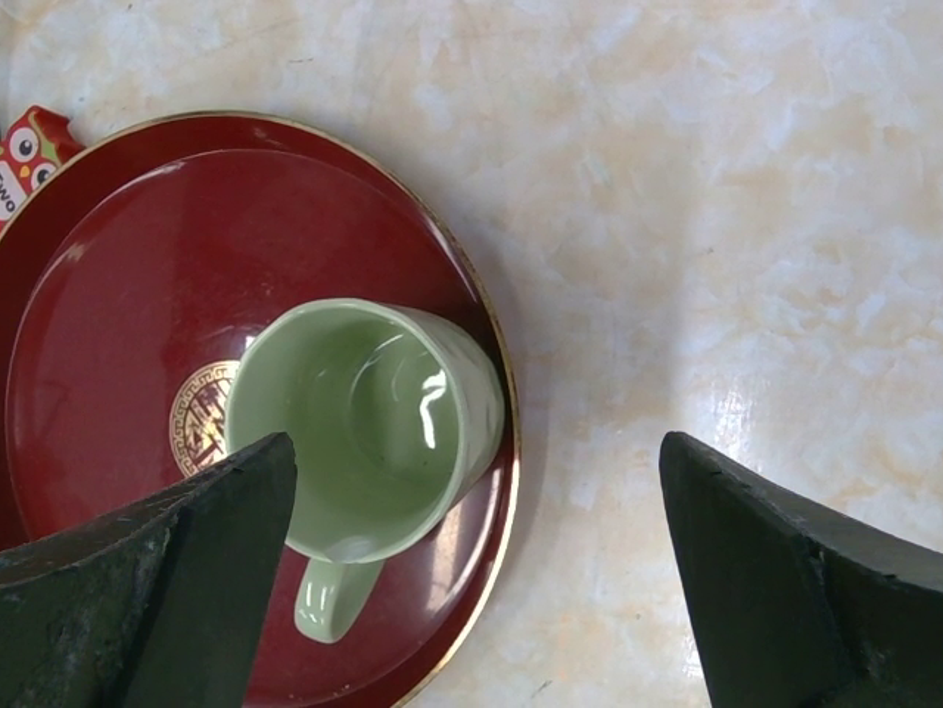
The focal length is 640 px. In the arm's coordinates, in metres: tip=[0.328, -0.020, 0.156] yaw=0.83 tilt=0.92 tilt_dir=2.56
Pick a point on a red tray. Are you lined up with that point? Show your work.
Red tray: pixel (90, 295)
Where the gripper would land, going straight down: (548, 413)
Offset right in the image: about -0.242 m
Offset up in the image: about 0.059 m
Image right, in the arm's axes = (cos(yaw), sin(yaw)) = (cos(0.83), sin(0.83)) = (0.675, 0.738)
Image up, in the arm's axes = (-sin(yaw), cos(yaw)) = (-0.738, 0.675)
Move = offset right * image right + offset up * image up = -0.242 * (0.675, 0.738) + 0.059 * (-0.738, 0.675) = (-0.207, -0.139) m
Goal = tip + move = (0.328, -0.020) + (-0.207, -0.139) = (0.121, -0.159) m
Length of the move = sqrt((-0.207)^2 + (-0.139)^2) = 0.249 m
Lined up (within 0.02 m)? 0.249 >= 0.02, so no
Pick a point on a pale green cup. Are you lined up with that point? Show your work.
Pale green cup: pixel (363, 421)
Where the gripper would land, going straight down: (548, 413)
Offset right in the image: about -0.084 m
Offset up in the image: about -0.004 m
Image right, in the arm's axes = (cos(yaw), sin(yaw)) = (cos(0.83), sin(0.83)) = (0.675, 0.738)
Image up, in the arm's axes = (-sin(yaw), cos(yaw)) = (-0.738, 0.675)
Move = offset right * image right + offset up * image up = -0.084 * (0.675, 0.738) + (-0.004) * (-0.738, 0.675) = (-0.054, -0.065) m
Goal = tip + move = (0.328, -0.020) + (-0.054, -0.065) = (0.274, -0.085) m
Length of the move = sqrt((-0.054)^2 + (-0.065)^2) = 0.085 m
Lined up (within 0.02 m)? 0.085 >= 0.02, so no
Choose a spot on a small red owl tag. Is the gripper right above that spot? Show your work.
Small red owl tag: pixel (9, 170)
Where the gripper would land, going straight down: (548, 413)
Offset right in the image: about -0.275 m
Offset up in the image: about 0.123 m
Image right, in the arm's axes = (cos(yaw), sin(yaw)) = (cos(0.83), sin(0.83)) = (0.675, 0.738)
Image up, in the arm's axes = (-sin(yaw), cos(yaw)) = (-0.738, 0.675)
Move = offset right * image right + offset up * image up = -0.275 * (0.675, 0.738) + 0.123 * (-0.738, 0.675) = (-0.276, -0.120) m
Goal = tip + move = (0.328, -0.020) + (-0.276, -0.120) = (0.052, -0.140) m
Length of the move = sqrt((-0.276)^2 + (-0.120)^2) = 0.301 m
Lined up (within 0.02 m)? 0.301 >= 0.02, so no
